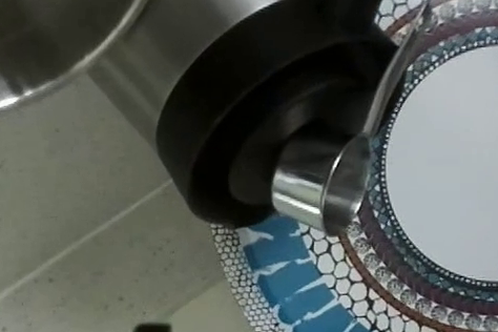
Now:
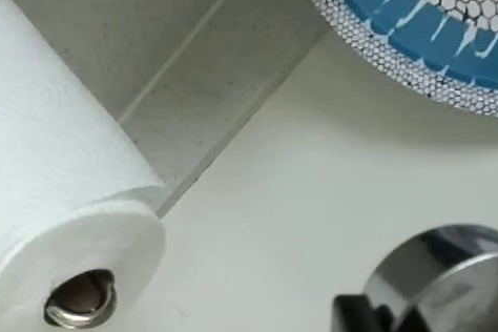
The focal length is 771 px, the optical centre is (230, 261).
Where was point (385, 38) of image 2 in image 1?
[289, 328]
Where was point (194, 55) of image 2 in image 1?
[90, 257]
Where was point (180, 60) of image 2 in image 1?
[73, 257]
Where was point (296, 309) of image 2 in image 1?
out of view
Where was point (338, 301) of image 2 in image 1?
moved
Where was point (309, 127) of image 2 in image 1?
out of view
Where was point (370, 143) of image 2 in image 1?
out of view
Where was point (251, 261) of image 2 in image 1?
out of view
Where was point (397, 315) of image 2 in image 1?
on the gripper
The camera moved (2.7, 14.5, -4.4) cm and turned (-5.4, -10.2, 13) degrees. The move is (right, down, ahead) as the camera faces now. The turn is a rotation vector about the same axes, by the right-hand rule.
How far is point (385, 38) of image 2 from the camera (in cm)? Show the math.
Same point in image 1: (289, 328)
Lens distortion: small
With the camera's turn undone = (289, 328) rotated by (5.4, 10.2, -13) degrees = (435, 225)
Disparity in y = 225 − 38 = 187 px
Pixels from centre = 225 − 261 = -36 px
Depth = (focal length × move down − pixels from centre × move ahead) ÷ disparity = (771 × 14.5 − (-36) × (-4.4)) ÷ 187 = (11179.5 − 158.4) ÷ 187 = 11021.1 ÷ 187 = 58.9 cm
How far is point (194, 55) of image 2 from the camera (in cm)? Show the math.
Same point in image 1: (90, 257)
Lens distortion: small
With the camera's turn undone = (90, 257) rotated by (5.4, 10.2, -13) degrees = (222, 201)
Disparity in y = 201 − 55 = 146 px
Pixels from centre = 201 − 261 = -60 px
Depth = (focal length × move down − pixels from centre × move ahead) ÷ disparity = (771 × 14.5 − (-60) × (-4.4)) ÷ 146 = (11179.5 − 264) ÷ 146 = 10915.5 ÷ 146 = 74.8 cm
